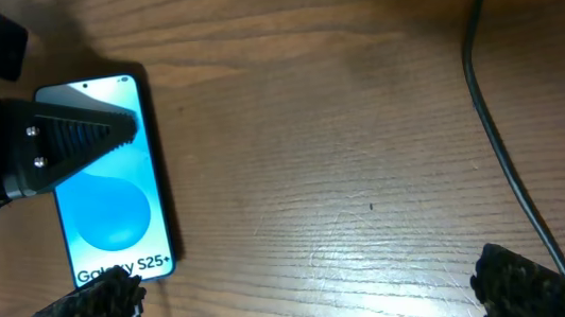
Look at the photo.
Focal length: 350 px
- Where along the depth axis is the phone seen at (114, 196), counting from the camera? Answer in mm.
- 263 millimetres
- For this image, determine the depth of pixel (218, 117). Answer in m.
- 0.248 metres
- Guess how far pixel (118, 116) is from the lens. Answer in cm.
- 25.5 centimetres
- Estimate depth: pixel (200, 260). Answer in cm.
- 27.0 centimetres
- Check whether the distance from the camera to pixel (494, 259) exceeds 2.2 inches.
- yes
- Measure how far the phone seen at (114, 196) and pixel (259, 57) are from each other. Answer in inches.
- 5.9 inches
